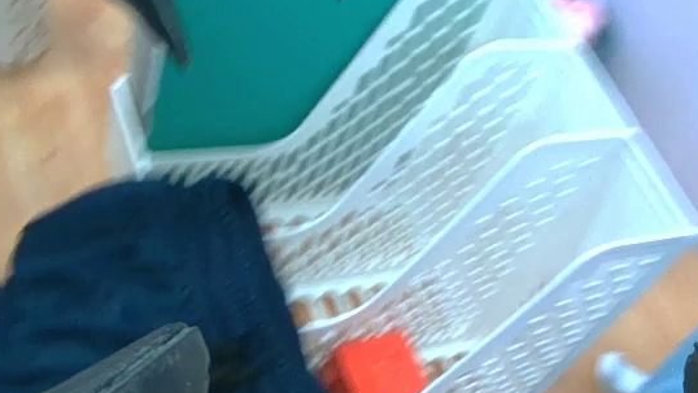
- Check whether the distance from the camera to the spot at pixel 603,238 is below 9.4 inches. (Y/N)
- N
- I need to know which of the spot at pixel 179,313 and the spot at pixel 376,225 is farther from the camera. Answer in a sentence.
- Out of the spot at pixel 179,313 and the spot at pixel 376,225, the one further from the camera is the spot at pixel 376,225.
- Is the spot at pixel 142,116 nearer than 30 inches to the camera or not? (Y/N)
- Y
